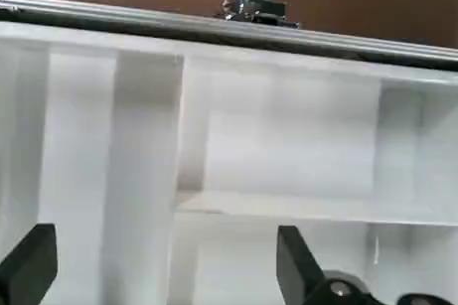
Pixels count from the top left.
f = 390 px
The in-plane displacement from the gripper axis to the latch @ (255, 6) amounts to 0.04 m right and 0.09 m up.
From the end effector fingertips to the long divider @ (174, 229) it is 0.04 m.
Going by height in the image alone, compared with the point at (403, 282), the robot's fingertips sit higher.
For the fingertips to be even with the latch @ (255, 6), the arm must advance 0.02 m.
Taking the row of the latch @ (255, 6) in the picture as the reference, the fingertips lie below it.
